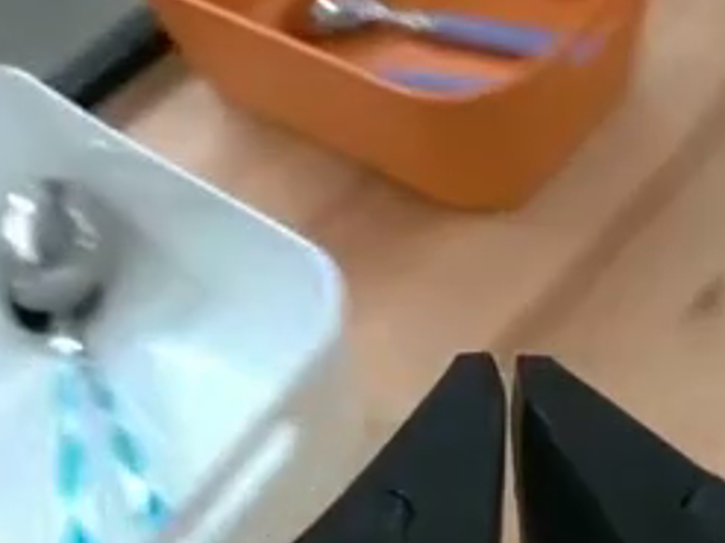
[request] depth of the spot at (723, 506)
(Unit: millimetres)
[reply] 69 millimetres
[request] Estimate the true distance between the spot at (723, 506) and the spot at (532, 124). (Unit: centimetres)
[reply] 26.5 centimetres
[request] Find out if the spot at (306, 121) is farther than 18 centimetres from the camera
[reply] yep
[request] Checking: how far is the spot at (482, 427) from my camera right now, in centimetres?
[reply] 8.5 centimetres
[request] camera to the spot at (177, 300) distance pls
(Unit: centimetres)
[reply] 36.3 centimetres
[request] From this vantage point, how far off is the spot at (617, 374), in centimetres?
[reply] 31.5 centimetres
